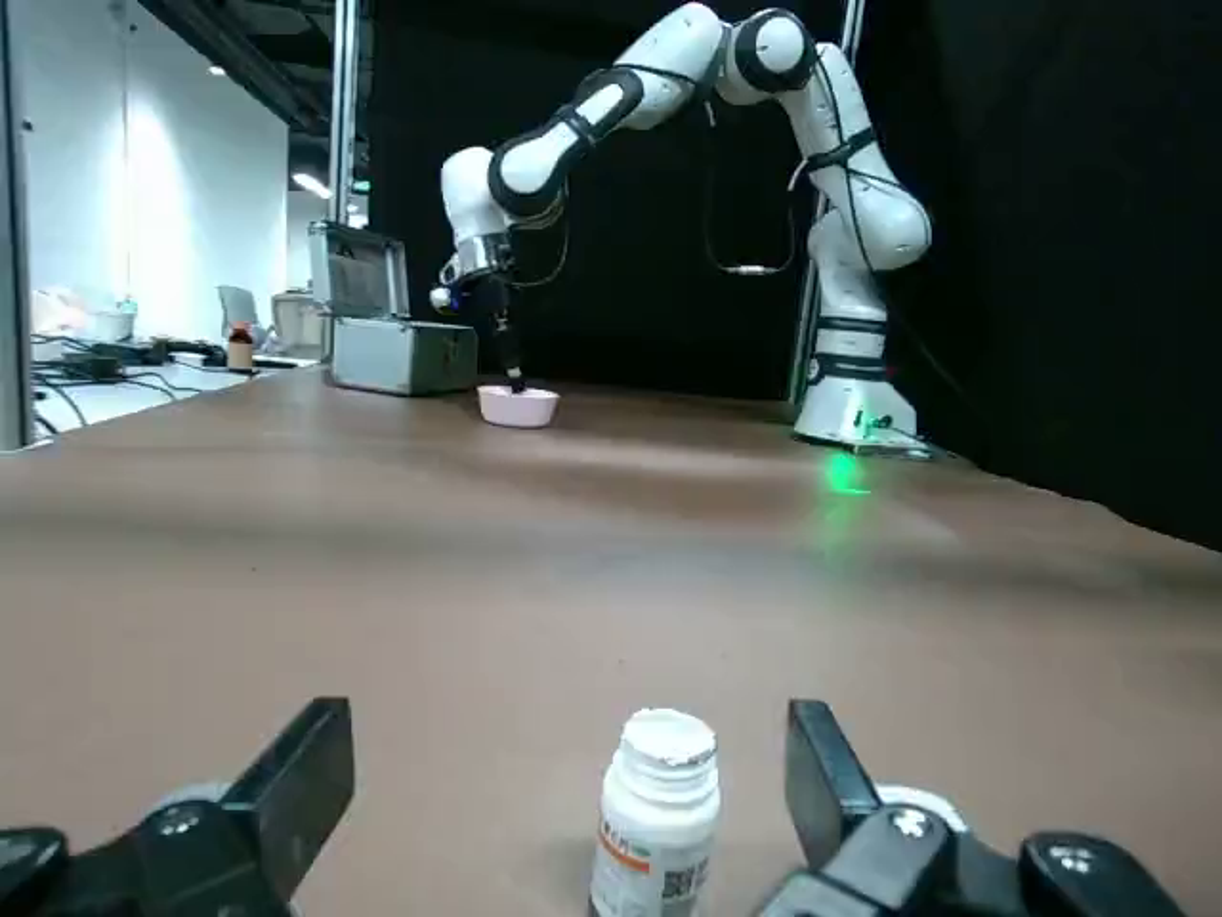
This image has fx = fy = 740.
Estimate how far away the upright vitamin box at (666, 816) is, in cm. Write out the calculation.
True size ≈ 3.2 cm
Edges: (600, 809), (716, 822)
Size in pixels = √((716 - 600)² + (822 - 809)²) = 117 px
Depth = focal length × true size / size in pixels = 740 × 3.2 / 117 = 20.2 cm
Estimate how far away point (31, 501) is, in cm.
51.6
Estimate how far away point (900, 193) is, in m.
1.11
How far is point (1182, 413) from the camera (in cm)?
81.8
